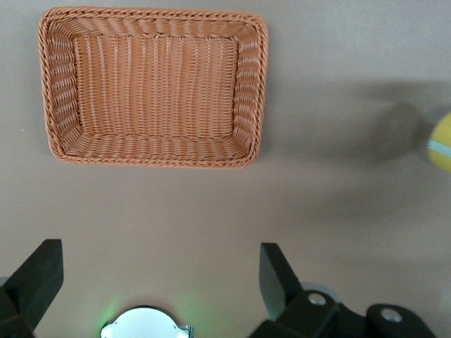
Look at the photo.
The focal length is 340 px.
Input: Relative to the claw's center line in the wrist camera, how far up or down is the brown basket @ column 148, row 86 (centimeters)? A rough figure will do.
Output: 11cm up
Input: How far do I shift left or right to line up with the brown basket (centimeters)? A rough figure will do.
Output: 5cm to the left
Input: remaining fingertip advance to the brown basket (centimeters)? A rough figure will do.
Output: 43cm
